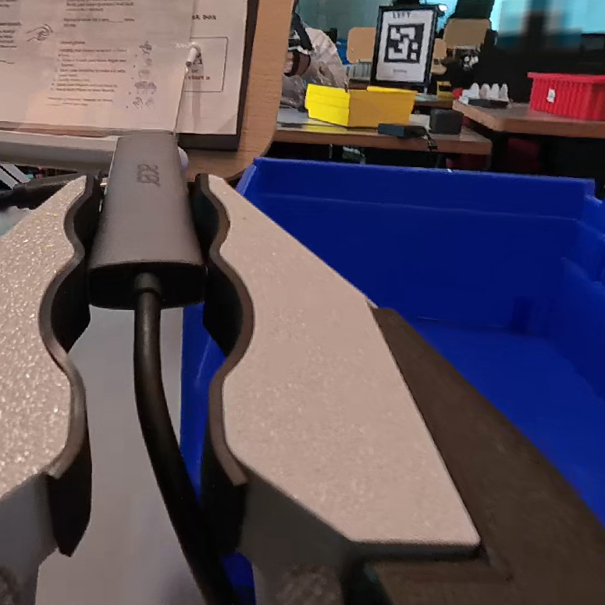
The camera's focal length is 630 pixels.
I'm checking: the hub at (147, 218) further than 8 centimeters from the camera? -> yes
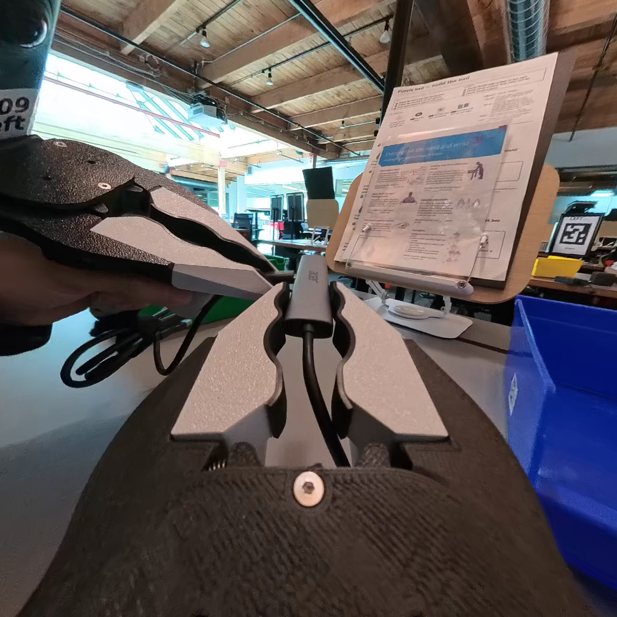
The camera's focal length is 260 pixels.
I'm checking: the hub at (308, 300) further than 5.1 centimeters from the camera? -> yes
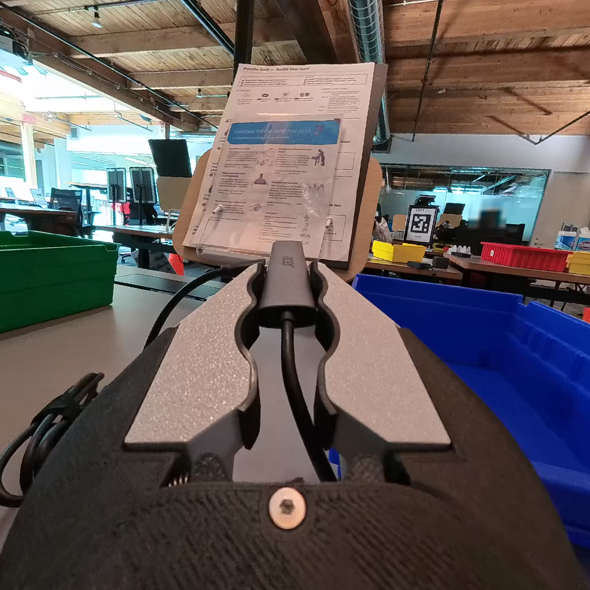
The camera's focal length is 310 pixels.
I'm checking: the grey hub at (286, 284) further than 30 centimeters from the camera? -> no
